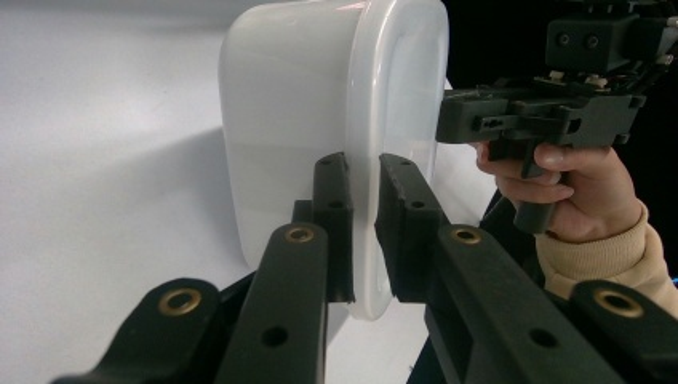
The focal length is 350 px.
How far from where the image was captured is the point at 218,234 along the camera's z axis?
0.536ft

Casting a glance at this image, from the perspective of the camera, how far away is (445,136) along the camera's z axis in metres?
0.19

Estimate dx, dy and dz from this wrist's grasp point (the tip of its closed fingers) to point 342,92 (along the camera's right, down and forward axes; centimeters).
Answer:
(-0.3, -3.1, 1.6)

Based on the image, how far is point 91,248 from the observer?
12.4 centimetres

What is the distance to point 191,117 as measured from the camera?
0.18m

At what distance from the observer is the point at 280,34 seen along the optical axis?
0.13 meters

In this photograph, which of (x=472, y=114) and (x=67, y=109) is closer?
(x=67, y=109)

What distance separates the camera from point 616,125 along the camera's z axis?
0.20 m

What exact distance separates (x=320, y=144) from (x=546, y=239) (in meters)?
0.24

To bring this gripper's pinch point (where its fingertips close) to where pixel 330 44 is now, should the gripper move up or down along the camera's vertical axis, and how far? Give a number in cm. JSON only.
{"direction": "up", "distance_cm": 4.8}

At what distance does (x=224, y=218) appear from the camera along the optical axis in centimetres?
16.9

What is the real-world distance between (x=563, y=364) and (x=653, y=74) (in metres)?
0.25

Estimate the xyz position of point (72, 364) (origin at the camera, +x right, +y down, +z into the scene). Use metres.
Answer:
(-0.084, 0.054, 0.109)

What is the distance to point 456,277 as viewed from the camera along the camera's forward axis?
0.214 feet

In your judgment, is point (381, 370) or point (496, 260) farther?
point (381, 370)

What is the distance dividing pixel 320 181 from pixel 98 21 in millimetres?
145

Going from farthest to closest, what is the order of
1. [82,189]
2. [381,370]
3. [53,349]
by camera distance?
[381,370], [82,189], [53,349]

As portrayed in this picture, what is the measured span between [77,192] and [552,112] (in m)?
0.22

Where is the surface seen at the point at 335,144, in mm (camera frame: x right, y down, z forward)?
(-2, -18, 131)

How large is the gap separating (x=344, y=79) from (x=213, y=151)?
0.296 ft

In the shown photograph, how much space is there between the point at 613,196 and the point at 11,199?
31.8cm

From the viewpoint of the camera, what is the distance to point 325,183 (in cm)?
9.7

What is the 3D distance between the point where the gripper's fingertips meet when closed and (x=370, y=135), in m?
0.02

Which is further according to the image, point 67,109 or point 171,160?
point 171,160

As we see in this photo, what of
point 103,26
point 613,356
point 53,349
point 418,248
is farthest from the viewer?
point 103,26

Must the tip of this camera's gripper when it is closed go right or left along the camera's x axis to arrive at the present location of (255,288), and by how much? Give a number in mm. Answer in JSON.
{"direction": "left", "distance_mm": 19}

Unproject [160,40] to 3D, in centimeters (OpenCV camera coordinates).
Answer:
(-9.4, -8.0, 18.2)
